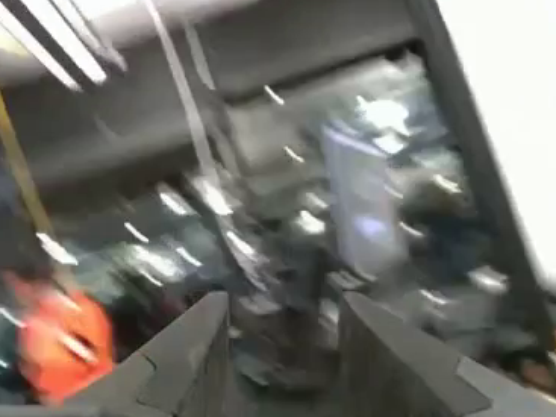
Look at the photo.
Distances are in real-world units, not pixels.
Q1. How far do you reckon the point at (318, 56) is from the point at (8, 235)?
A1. 1.8 m

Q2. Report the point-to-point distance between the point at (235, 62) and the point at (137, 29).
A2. 0.5 m

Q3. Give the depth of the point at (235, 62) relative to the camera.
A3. 2.3 m

